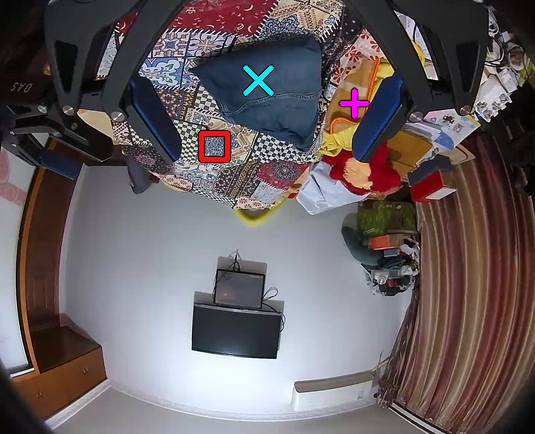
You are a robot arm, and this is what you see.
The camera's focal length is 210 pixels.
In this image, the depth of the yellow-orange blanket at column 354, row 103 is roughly 39.5 cm.
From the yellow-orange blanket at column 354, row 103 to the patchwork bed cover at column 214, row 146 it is 45.0 cm.
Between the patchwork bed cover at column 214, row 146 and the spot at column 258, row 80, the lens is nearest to the spot at column 258, row 80.
